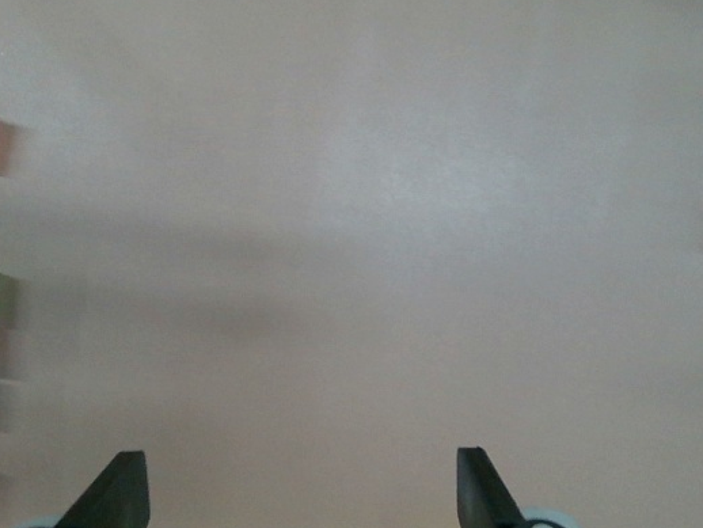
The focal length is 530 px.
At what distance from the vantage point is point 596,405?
25.00 inches

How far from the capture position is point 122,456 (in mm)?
141

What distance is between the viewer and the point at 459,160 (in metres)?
0.598

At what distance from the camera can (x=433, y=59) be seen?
0.585m

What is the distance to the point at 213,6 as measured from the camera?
1.874 ft

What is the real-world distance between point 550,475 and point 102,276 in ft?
1.931

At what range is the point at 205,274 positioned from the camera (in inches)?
23.82

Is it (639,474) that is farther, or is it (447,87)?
(639,474)

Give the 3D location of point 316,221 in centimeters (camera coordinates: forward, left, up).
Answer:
(60.1, 4.0, 4.8)

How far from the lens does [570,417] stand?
2.087 feet

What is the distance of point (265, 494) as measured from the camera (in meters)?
0.638

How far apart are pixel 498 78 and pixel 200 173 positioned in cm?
35.2

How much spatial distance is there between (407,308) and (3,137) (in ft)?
1.645

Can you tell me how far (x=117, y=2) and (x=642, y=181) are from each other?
0.623 meters

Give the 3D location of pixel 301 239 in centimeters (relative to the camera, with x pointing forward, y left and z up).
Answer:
(60.3, 5.7, 2.8)

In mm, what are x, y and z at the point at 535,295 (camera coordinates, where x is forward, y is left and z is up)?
(618, -215, -37)

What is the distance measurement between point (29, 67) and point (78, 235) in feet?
0.635

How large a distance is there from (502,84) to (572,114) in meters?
0.086

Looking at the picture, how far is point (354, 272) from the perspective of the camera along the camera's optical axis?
609 millimetres

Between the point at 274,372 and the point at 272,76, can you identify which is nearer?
the point at 272,76

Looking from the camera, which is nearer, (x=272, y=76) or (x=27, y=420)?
(x=272, y=76)
